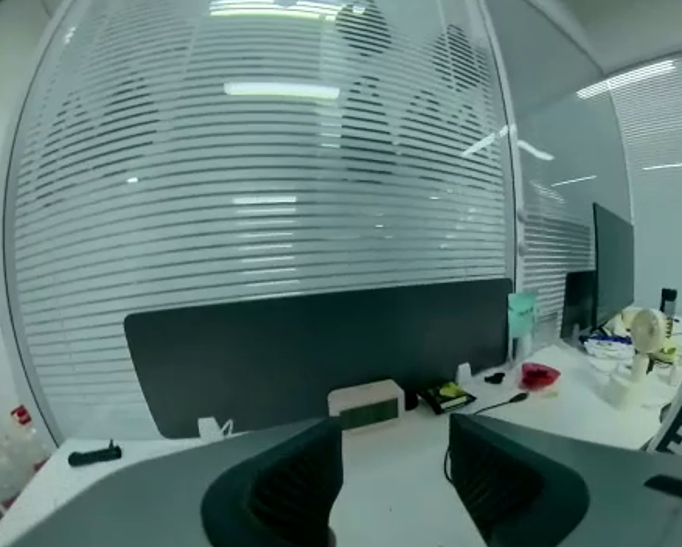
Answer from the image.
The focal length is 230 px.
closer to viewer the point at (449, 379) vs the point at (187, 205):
The point at (187, 205)
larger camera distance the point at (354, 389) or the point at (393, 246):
The point at (393, 246)
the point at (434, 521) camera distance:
17.5 cm
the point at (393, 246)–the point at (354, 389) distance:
30.0 cm
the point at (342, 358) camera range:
42.3 cm
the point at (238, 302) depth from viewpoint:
39.7 cm
